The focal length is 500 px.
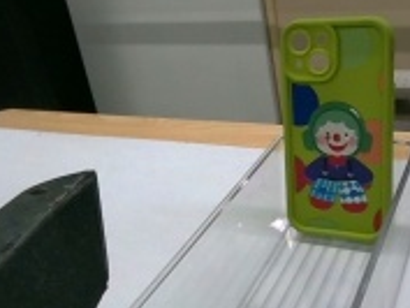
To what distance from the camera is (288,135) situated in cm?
34.9

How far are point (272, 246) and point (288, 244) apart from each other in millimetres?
12

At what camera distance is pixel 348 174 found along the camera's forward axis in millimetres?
332

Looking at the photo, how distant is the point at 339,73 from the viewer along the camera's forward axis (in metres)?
0.32

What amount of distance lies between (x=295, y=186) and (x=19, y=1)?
4.873 feet

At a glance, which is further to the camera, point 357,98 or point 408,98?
point 408,98

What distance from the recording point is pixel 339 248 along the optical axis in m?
0.34

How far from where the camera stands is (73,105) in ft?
5.85

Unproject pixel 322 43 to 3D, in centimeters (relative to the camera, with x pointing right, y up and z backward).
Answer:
(7.7, 7.2, -31.9)

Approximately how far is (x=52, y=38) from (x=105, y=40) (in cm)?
26.7

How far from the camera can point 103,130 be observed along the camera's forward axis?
684 mm

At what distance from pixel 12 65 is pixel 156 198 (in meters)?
1.38

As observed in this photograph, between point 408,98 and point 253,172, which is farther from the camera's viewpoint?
point 408,98

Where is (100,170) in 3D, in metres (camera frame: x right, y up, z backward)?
(-0.103, -0.017, -0.538)

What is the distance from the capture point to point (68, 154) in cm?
58.9

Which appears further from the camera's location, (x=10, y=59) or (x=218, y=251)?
(x=10, y=59)

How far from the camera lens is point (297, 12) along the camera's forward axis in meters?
1.51

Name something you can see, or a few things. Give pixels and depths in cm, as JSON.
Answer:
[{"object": "case", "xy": [336, 126], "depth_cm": 32.9}]
